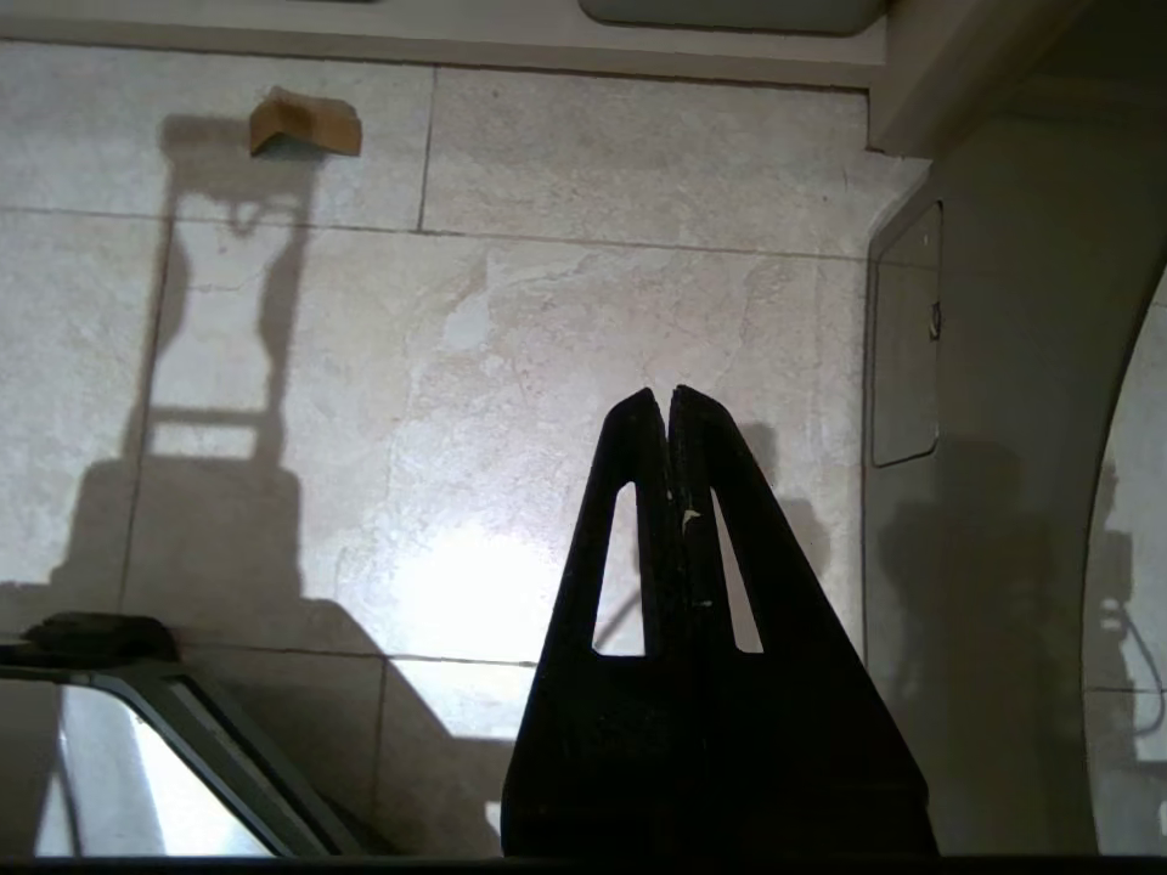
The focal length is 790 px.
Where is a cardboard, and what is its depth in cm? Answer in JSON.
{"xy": [319, 119], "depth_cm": 61.2}
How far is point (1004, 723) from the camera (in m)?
0.380
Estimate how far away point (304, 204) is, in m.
0.629
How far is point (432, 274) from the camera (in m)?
0.625
